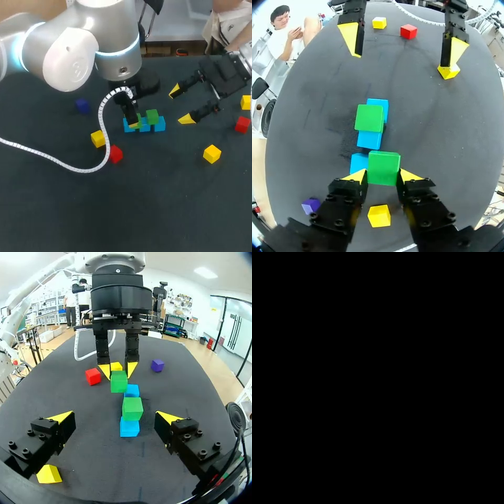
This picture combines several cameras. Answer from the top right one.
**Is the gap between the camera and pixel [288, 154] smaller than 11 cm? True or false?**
false

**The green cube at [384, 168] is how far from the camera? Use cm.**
around 10.0 cm

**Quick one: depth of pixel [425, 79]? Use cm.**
around 18.7 cm

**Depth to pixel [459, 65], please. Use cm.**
around 18.5 cm

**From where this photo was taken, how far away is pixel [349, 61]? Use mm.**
around 214 mm

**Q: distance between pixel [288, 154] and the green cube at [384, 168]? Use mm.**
around 245 mm

